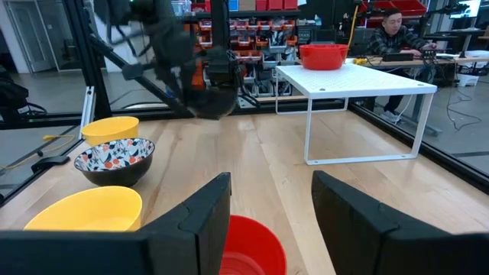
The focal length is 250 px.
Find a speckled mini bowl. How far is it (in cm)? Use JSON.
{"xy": [123, 153], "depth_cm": 44.8}
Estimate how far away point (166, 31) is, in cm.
40.1
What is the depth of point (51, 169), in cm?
47.6
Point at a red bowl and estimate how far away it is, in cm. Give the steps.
Location: (323, 57)
Edges: (301, 57), (345, 57)
Size in the image = 345 − 301 = 44 px
Actual size ≈ 11.0 cm
Depth = focal length × actual size / size in the image = 250 × 11.0 / 44 = 62.5 cm
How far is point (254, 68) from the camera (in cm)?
232.5
